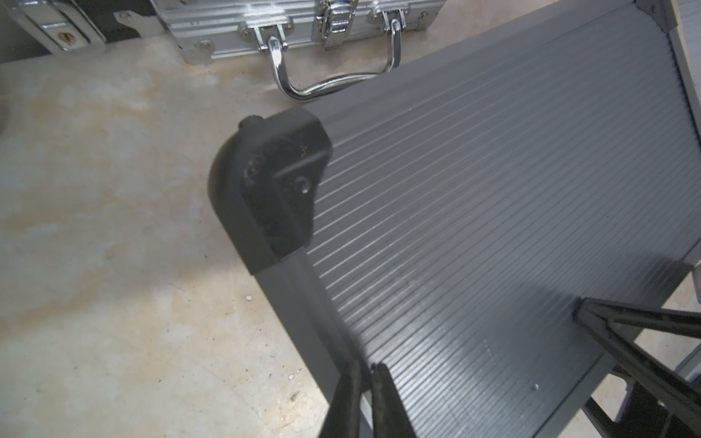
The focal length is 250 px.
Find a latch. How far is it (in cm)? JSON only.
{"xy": [334, 14], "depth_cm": 15.8}
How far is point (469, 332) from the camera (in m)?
0.11
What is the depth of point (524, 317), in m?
0.12
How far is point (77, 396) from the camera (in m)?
0.14
